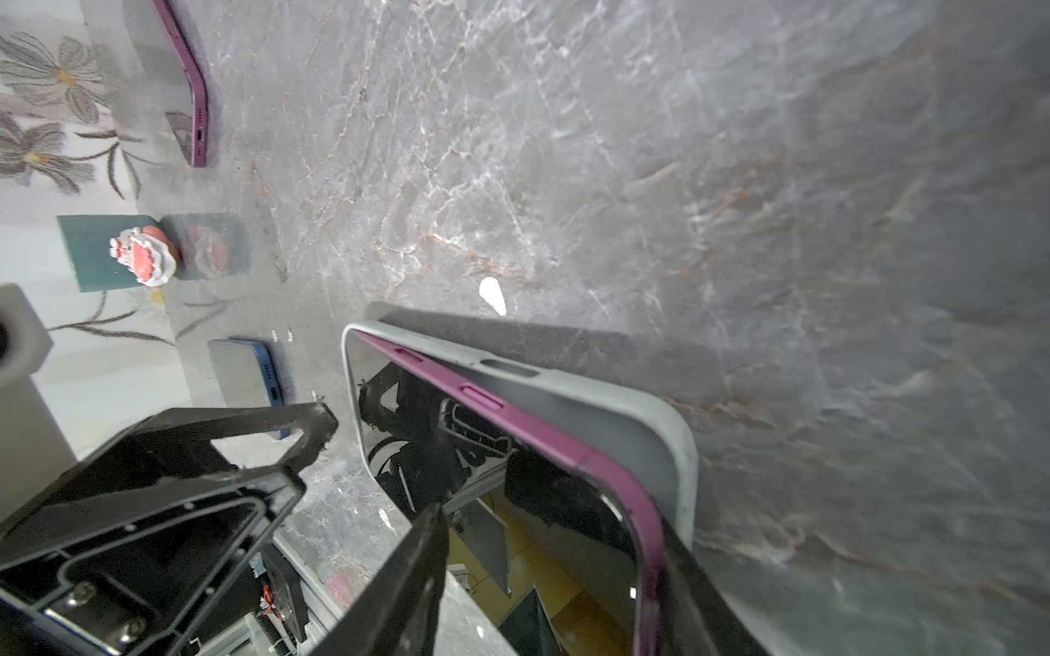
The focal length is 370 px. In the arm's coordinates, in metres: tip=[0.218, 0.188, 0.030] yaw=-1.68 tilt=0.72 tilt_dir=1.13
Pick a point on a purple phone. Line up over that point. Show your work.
Purple phone: at (636, 520)
Going straight down, the gripper lands at: (580, 480)
Error right in the image ≈ 0.026 m
Error up in the image ≈ 0.016 m (as if seen from straight overhead; perspective puts the point's pixel below the landing spot)
Image right, in the arm's axes = (cos(yaw), sin(yaw)) = (cos(-1.68), sin(-1.68)) = (-0.109, -0.994)
Image up, in the arm's axes = (-sin(yaw), cos(yaw)) = (0.994, -0.109)
Move = error right × image right + error up × image up = 0.026 × (-0.109, -0.994) + 0.016 × (0.994, -0.109) = (0.013, -0.028) m
Target = tip + move = (0.218, 0.188) + (0.013, -0.028) = (0.231, 0.160) m
Length of the move = √(0.013² + (-0.028)²) = 0.031 m
Lined up to begin with (within 0.02 m)? 0.031 ≥ 0.02, so no
